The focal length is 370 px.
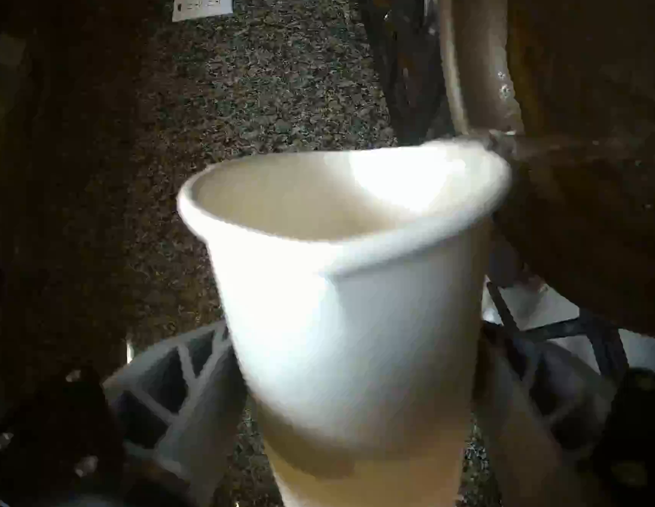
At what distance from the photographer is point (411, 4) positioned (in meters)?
0.339

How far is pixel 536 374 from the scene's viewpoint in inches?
3.15

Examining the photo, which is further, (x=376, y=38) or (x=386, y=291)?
(x=376, y=38)

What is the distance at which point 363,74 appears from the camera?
574 millimetres

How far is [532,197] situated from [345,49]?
54.9 cm

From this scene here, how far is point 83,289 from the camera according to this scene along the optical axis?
48.3cm

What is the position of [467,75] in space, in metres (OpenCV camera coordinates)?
(0.074, -0.094, 0.181)

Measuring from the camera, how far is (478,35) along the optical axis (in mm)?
172

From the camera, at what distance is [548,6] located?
0.447 feet

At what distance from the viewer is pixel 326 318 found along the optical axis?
0.206 feet

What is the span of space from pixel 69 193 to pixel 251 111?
296 millimetres

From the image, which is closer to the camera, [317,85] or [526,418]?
[526,418]

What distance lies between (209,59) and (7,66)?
33.9 centimetres

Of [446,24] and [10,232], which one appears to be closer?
[446,24]

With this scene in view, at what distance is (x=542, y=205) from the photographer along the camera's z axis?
0.145 metres

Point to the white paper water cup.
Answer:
(348, 313)

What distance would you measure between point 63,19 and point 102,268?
1.791 feet

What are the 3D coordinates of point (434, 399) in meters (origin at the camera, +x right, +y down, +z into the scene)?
(0.022, 0.030, 0.075)
